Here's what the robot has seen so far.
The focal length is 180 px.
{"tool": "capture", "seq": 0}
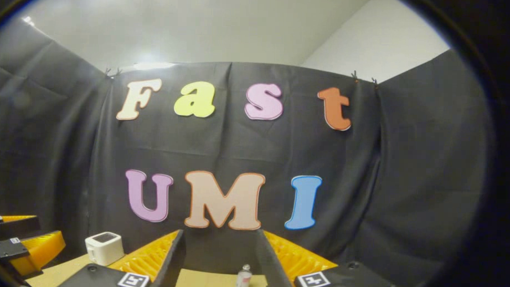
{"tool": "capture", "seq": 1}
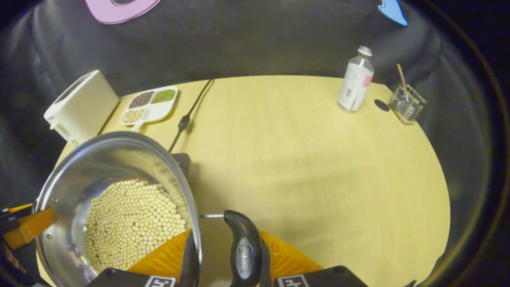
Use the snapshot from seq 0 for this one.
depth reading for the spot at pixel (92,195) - 68.6cm
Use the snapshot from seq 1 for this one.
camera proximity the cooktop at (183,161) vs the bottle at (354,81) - the cooktop
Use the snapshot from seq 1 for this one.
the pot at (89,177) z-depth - 17.2cm
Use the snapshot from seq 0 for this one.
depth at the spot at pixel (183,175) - 81.0cm
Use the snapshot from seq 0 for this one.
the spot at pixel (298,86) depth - 103.1cm
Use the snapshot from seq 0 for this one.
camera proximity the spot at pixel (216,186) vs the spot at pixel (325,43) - the spot at pixel (216,186)
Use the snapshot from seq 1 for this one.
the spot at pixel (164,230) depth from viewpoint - 16.4cm
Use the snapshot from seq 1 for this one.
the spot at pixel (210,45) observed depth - 40.7cm
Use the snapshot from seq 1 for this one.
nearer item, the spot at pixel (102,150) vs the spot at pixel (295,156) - the spot at pixel (102,150)
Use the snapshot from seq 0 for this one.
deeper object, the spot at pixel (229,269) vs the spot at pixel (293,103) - the spot at pixel (293,103)
